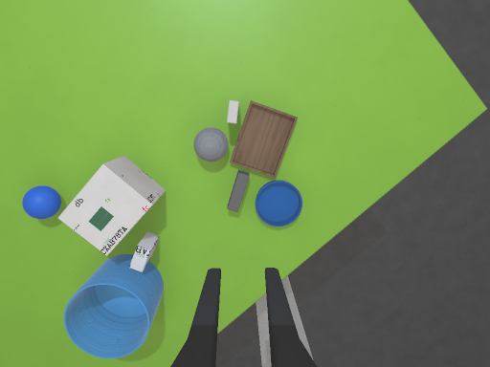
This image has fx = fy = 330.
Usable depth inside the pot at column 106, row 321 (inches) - 3.1 inches
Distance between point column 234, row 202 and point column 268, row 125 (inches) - 4.3 inches
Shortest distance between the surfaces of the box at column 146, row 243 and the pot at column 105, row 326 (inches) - 0.2 inches
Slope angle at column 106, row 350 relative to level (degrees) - 90°
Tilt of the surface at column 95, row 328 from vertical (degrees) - 1°
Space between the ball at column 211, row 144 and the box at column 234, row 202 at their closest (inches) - 1.1 inches
